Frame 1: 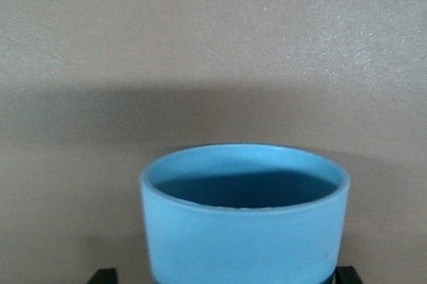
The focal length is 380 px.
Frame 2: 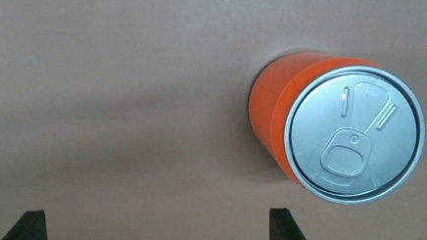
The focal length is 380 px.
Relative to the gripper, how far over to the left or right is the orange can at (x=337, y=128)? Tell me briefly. 193 millimetres to the right.
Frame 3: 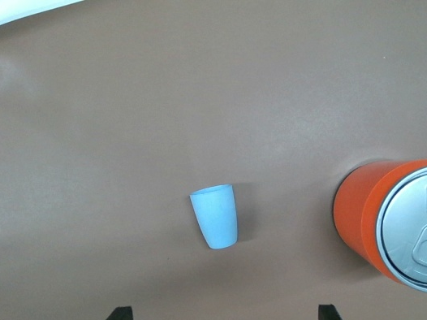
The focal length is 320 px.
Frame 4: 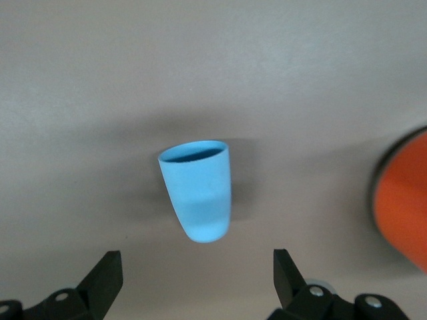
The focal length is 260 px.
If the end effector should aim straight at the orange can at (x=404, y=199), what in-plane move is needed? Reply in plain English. Needs 209 millimetres to the right and 7 millimetres up to point at the orange can at (x=404, y=199).
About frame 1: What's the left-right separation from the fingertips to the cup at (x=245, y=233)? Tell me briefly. Roughly 8 millimetres to the right for the cup at (x=245, y=233).
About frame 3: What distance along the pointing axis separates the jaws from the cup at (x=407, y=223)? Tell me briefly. 234 millimetres from the fingertips.
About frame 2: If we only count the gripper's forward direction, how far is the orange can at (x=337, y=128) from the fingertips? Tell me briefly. About 273 millimetres along the axis.
